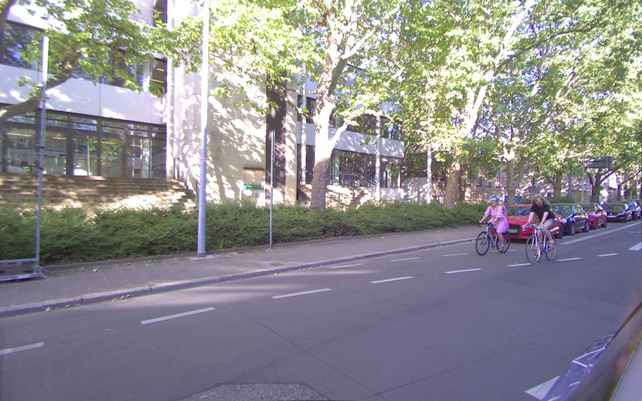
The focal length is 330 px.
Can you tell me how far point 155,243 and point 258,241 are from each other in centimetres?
262

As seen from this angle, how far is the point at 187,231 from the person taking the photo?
27.7 ft

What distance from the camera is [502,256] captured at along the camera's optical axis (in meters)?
8.88

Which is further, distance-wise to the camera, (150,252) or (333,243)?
(333,243)

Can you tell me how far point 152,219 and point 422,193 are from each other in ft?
128

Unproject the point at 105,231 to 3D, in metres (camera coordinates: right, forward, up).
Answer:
(-4.82, 7.57, -0.77)

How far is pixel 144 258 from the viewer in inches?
289

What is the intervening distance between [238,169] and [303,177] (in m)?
5.13

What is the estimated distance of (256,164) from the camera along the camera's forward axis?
18.2 m

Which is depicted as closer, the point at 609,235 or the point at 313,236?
the point at 313,236

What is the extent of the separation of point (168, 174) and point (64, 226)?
9.77 meters

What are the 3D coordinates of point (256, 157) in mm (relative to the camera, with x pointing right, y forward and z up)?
(-3270, 18152, 2042)

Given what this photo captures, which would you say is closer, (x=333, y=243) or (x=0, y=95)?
(x=333, y=243)

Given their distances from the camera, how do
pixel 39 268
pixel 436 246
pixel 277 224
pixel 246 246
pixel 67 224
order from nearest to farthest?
pixel 39 268 → pixel 67 224 → pixel 246 246 → pixel 277 224 → pixel 436 246

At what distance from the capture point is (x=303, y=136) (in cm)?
2147

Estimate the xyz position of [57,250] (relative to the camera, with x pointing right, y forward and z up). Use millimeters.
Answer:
(-5047, 6447, -1012)

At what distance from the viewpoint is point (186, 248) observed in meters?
8.09

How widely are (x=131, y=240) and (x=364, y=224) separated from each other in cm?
797

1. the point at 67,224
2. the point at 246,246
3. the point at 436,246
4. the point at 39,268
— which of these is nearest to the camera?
the point at 39,268

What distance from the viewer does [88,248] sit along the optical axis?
6.85 meters

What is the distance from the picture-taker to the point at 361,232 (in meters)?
12.0

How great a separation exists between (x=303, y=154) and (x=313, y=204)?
410 inches

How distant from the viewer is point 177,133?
56.3ft
